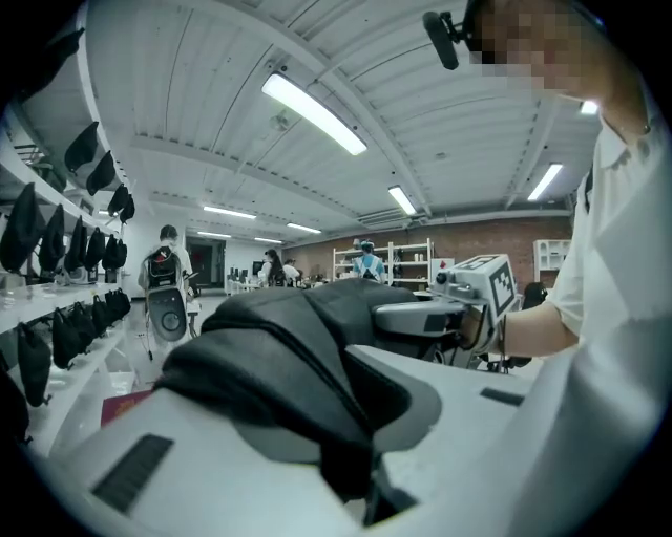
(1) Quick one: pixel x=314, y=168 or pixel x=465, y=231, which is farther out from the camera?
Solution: Pixel x=465, y=231 is deeper.
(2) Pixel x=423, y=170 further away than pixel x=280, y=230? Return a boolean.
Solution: false
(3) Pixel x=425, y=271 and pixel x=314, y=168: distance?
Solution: Around 3.38 m, point to point.
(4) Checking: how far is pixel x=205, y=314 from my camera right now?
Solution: Roughly 3.21 m from the viewpoint.
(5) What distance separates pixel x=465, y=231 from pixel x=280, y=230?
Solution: It comes to 5.30 m.
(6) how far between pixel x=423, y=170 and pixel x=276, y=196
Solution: 3.03 m or so.
